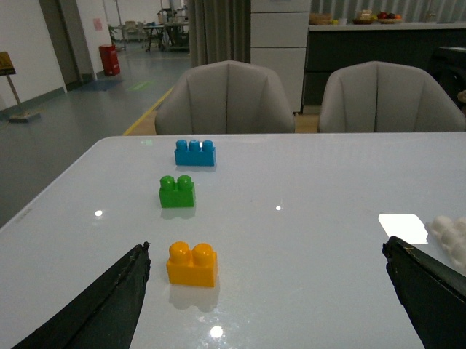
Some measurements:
> If two balls were rolled at equal speed straight from the camera, one to the blue block at <195, 153> and one to the yellow block at <192, 263>, which object would be hit later, the blue block at <195, 153> or the yellow block at <192, 263>?
the blue block
> If a level laser beam moves upward across the image from its bottom, which of the yellow block at <192, 263> or the blue block at <195, 153> does it cross first?
the yellow block
> To make the blue block at <195, 153> as far from the camera as the yellow block at <192, 263>, which way would the blue block at <195, 153> need to move, away from the camera or toward the camera?
toward the camera
